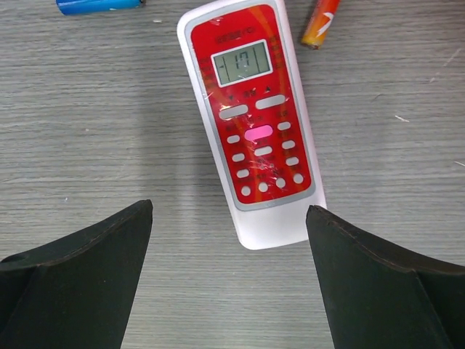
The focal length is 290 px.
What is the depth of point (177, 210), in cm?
18.0
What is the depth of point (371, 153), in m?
0.16
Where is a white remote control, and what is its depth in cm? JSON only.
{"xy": [237, 46], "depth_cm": 13.6}
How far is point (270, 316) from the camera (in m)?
0.20
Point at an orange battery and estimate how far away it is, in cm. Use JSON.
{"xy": [310, 34], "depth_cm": 13.9}
